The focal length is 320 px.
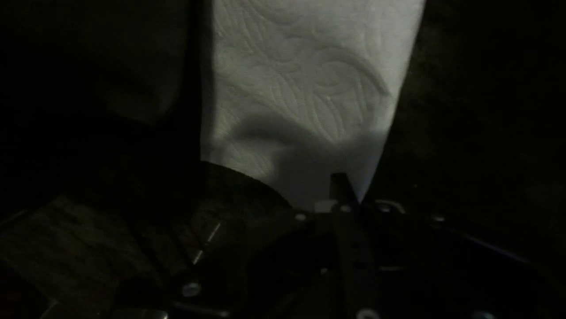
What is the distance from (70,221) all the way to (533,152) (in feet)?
1.311

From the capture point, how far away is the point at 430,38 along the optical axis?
0.636 ft

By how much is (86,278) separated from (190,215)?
0.182 m

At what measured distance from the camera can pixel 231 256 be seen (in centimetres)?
9.6

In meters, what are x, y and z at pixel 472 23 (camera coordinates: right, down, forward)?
(0.107, -0.079, 0.186)

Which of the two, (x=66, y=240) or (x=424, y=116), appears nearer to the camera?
(x=424, y=116)

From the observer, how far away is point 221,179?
27.1 cm

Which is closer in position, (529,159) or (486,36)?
(486,36)

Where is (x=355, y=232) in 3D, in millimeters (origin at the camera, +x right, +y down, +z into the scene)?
(22, 23, 104)

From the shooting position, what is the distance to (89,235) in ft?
1.084

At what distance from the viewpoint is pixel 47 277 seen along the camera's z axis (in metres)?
0.382

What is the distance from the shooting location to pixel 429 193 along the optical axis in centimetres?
25.0

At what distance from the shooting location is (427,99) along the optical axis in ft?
0.698

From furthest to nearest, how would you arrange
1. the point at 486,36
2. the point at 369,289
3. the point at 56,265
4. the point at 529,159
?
the point at 56,265 → the point at 529,159 → the point at 486,36 → the point at 369,289

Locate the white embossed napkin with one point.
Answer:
(305, 75)

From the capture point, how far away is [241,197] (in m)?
0.278

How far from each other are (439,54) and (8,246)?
46.2 cm

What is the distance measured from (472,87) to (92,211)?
0.334 m
